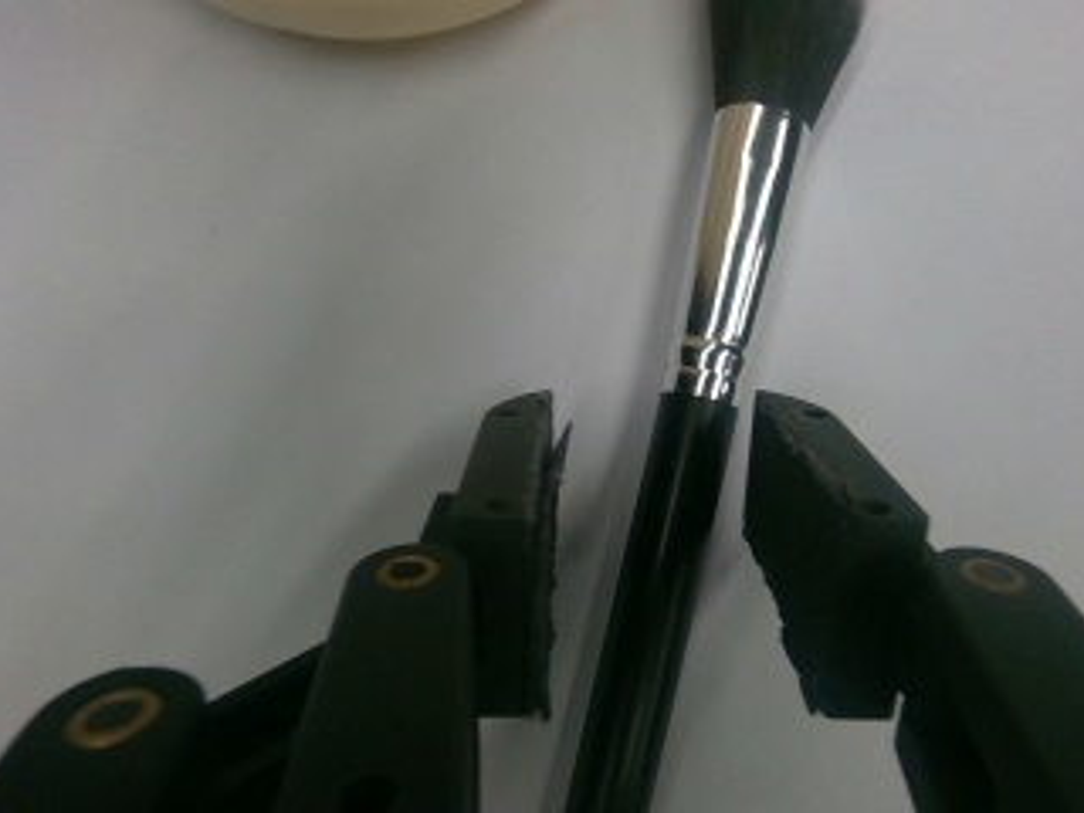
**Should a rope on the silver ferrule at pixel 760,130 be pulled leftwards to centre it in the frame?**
yes

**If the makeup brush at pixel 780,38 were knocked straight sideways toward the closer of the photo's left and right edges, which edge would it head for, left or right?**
right

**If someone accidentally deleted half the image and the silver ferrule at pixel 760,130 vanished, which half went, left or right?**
right

